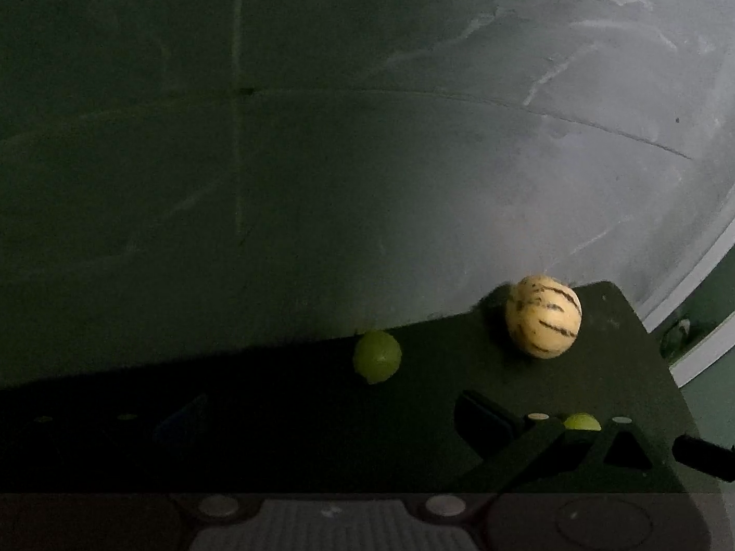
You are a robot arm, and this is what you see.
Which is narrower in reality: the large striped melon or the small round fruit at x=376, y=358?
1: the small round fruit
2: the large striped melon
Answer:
1: the small round fruit
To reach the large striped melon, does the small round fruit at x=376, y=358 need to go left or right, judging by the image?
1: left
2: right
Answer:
2: right
